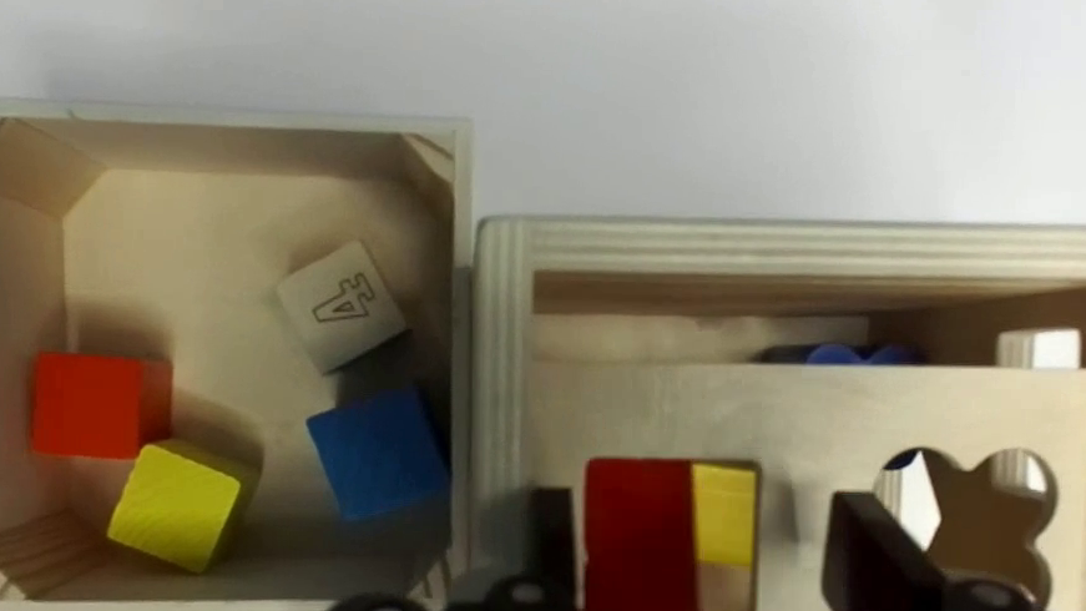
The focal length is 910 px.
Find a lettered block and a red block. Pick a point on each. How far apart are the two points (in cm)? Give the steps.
Lettered block: pixel (337, 303), depth ~ 28.4 cm
Red block: pixel (104, 397), depth ~ 26.2 cm
Gap across the image ~ 6.9 cm
Depth gap = 28.4 - 26.2 = 2.2 cm
Total distance = sqrt(gap across the image**2 + depth gap**2) = sqrt(6.9**2 + 2.2**2) = 7.2 cm
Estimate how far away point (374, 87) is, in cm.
29.7
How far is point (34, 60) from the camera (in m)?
0.287
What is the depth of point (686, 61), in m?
0.306
